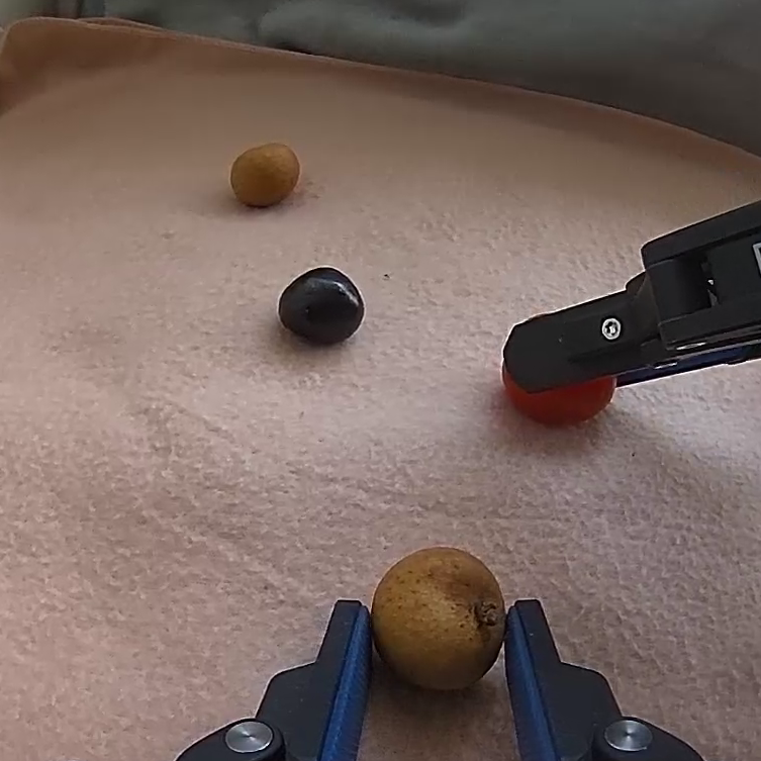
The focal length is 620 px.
If a crop box centered on the red tomato at <558, 397> were slid until it was centered on the speckled tan fruit at <439, 617>, would it slide left or right?
Left.
Which of the speckled tan fruit at <439, 617> or the dark fruit at <320, 304> could a straight wire from the camera reach using the shorter length?
The speckled tan fruit.
If this image loads line by line from the bottom up, which of the red tomato at <558, 397> or the speckled tan fruit at <439, 617> appears on screen first?
The speckled tan fruit.
If this were one lens of a stereo pair, which would show the smaller disparity between left and right images: the speckled tan fruit at <439, 617> or the dark fruit at <320, 304>?
The dark fruit.
Tap the dark fruit at <320, 304> on its right side, camera view. Does the dark fruit at <320, 304> end up farther or closer, relative to the red tomato at <558, 397>?
Farther.
